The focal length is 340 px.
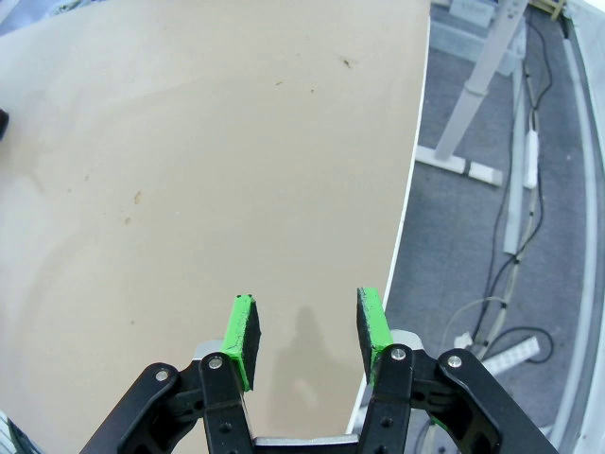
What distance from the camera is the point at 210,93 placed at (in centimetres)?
30.2

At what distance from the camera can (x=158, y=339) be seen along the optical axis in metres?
0.246

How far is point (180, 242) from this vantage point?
265 mm

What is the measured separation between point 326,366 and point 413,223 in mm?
982

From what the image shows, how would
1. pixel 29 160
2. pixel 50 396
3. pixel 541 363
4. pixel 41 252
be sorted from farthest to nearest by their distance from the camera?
pixel 541 363 → pixel 29 160 → pixel 41 252 → pixel 50 396

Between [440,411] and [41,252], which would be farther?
[41,252]

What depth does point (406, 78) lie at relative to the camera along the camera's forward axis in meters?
0.281

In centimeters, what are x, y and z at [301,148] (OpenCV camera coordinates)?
(-0.2, -7.0, 27.3)

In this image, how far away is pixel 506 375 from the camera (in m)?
0.943

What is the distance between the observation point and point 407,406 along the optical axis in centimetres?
8.2

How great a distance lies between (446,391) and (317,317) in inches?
5.84

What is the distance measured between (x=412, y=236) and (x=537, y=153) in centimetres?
67.6

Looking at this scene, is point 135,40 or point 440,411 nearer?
point 440,411

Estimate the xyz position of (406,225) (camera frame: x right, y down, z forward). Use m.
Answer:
(0.350, -0.028, 1.134)

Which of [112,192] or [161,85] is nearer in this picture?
[112,192]

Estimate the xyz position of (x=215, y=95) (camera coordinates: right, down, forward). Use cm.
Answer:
(-8.4, -13.2, 30.1)

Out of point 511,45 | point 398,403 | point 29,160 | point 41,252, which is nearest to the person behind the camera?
point 398,403

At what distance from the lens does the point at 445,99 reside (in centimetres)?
125.8

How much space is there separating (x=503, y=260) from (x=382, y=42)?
1.019 meters

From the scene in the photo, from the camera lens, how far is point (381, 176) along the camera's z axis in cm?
25.9

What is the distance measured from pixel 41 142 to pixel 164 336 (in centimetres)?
30.1

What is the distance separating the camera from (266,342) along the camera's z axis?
9.32 inches

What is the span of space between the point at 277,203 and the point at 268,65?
145mm
